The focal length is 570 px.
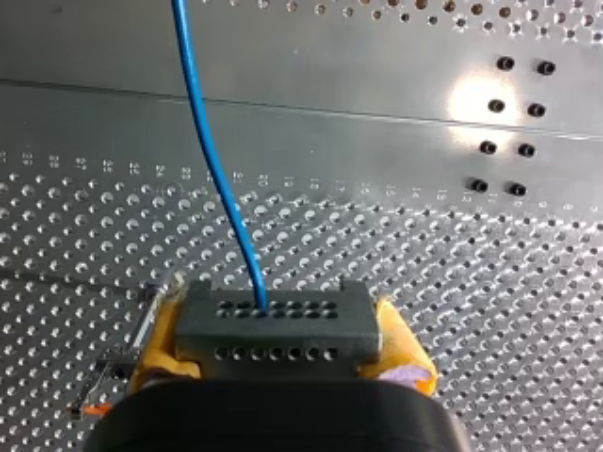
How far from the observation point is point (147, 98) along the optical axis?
418mm

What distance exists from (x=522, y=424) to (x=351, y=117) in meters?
0.32

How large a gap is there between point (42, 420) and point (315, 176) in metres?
0.32

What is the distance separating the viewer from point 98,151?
0.42 m

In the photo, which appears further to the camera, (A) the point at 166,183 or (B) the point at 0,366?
(B) the point at 0,366

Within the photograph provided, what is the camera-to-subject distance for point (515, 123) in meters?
0.44

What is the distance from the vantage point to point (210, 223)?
1.464 ft

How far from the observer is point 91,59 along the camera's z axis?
406 millimetres

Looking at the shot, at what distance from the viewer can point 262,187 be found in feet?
1.45

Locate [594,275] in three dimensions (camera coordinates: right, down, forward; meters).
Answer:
(0.239, 0.041, 0.480)

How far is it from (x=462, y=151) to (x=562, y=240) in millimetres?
114

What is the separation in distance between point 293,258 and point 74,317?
18.9cm

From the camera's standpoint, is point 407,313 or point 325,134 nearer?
point 325,134

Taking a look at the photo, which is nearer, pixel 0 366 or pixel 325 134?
pixel 325 134

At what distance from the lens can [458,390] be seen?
50.4 centimetres

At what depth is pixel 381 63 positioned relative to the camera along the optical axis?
421 mm

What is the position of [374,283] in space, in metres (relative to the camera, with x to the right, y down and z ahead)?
(0.060, 0.047, 0.470)

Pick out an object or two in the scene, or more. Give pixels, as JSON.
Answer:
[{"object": "grey connector", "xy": [277, 321]}, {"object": "blue cable", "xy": [210, 153]}]
